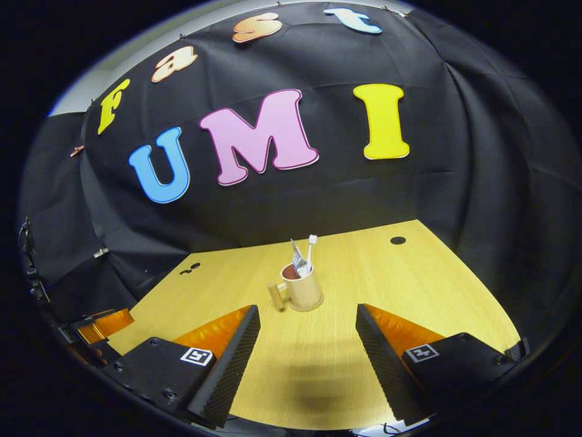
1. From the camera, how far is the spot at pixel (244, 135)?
It's roughly 58.1 centimeters from the lens.
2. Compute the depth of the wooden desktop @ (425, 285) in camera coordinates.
About 35.4 centimeters.
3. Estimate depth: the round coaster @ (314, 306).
I'd say 41.0 centimeters.
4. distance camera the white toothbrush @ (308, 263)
42.4 centimeters from the camera.
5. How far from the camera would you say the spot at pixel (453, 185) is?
The spot at pixel (453, 185) sits about 56.4 centimeters away.
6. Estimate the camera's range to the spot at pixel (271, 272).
It's 61.0 centimeters away.
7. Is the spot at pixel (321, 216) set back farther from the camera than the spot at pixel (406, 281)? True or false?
True
